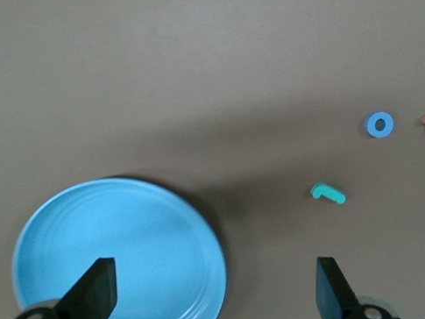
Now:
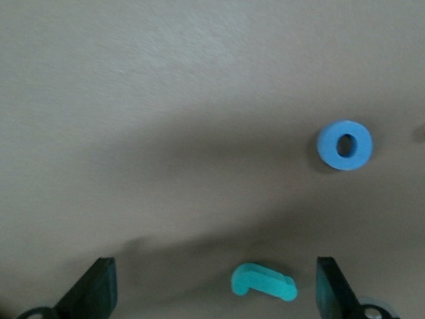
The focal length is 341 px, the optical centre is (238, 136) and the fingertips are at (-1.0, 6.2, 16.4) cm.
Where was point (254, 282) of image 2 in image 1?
[324, 191]
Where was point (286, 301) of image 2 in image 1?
[339, 204]
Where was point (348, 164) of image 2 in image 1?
[380, 134]
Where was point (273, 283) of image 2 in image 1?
[333, 193]
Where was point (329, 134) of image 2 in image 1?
[371, 118]
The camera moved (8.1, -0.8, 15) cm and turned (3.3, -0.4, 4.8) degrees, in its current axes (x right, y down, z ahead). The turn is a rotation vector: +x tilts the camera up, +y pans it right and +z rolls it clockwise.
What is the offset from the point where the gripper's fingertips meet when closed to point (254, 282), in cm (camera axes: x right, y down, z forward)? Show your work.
In image 1: (324, 191)
Lens distortion: small
Without the rotation = (324, 191) rotated by (-3.3, 0.4, -4.8) degrees = (333, 204)
Parallax in x = 333 − 254 = 79 px
Pixels from centre = 333 − 238 = 95 px
Depth = (focal length × move right − pixels from centre × move ahead) / parallax = (341 × 8.1 − 95 × 15) / 79 = (2762.1 − 1425) / 79 = 1337.1 / 79 = 16.9 cm
Right of the camera = (x − centre x) × depth / focal length = (254 − 238) × 16.9 / 341 = 0.8 cm
Down from the camera = (y − centre y) × depth / focal length = (282 − 136) × 16.9 / 341 = 7.2 cm
From the fingertips = (right, down, depth) − fingertips = (0.8, 7.2, 16.9) − (-1.0, 6.2, 16.4) = (1.8, 1.0, 0.5) cm
Between the fingers? maybe
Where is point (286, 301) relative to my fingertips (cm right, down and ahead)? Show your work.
In image 1: (339, 204)
Lens distortion: small
Without the rotation = (339, 204) rotated by (-3.3, 0.4, -4.8) degrees = (349, 216)
Parallax in y = 216 − 301 = -85 px
Pixels from centre = 216 − 136 = 80 px
Depth = (focal length × move down − pixels from centre × move ahead) / parallax = (341 × (-0.8) − 80 × 15) / (-85) = (-272.8 − 1200) / (-85) = -1472.8 / (-85) = 17.3 cm
Right of the camera = (x − centre x) × depth / focal length = (286 − 238) × 17.3 / 341 = 2.4 cm
Down from the camera = (y − centre y) × depth / focal length = (301 − 136) × 17.3 / 341 = 8.4 cm
From the fingertips = (right, down, depth) − fingertips = (2.4, 8.4, 17.3) − (-1.0, 6.2, 16.4) = (3.4, 2.2, 0.9) cm
Between the fingers? no
